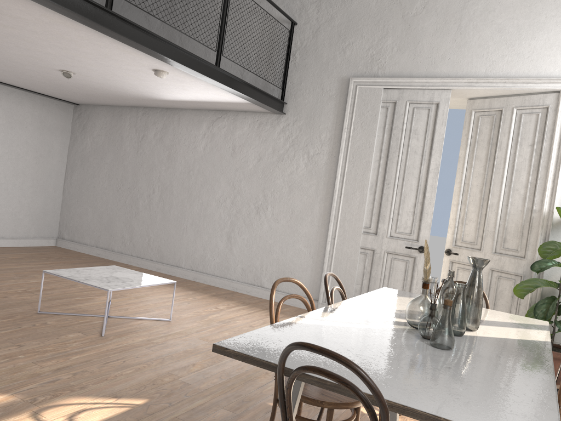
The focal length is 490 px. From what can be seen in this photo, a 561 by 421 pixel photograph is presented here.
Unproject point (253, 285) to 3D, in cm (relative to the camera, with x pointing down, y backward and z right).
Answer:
(96, -652, -36)

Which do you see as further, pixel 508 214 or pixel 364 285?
pixel 364 285

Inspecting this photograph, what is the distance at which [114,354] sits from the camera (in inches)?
144

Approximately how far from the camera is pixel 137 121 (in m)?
7.65

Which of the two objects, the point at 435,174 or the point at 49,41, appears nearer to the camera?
the point at 49,41

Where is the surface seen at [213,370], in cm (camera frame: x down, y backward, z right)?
(116, -360, -49)

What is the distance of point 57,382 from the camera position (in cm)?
304

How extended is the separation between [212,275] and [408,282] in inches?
108

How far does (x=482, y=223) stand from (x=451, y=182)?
41529mm

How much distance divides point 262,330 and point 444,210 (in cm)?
4580

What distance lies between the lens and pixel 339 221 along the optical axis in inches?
236

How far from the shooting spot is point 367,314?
2.59 m

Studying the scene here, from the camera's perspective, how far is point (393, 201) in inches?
225

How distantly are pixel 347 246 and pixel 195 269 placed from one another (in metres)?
2.34

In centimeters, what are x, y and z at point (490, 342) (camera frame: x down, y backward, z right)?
(62, -236, 102)

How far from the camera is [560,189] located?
4902 millimetres

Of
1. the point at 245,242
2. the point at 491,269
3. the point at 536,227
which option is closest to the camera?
the point at 536,227

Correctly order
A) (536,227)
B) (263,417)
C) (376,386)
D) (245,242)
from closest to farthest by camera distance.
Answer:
(376,386) → (263,417) → (536,227) → (245,242)

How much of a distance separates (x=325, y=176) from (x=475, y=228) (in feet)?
6.16

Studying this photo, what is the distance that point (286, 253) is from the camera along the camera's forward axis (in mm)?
6327

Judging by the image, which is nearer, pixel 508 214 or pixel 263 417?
pixel 263 417

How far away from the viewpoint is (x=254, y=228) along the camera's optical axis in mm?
6570

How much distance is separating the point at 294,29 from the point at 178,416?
5146mm
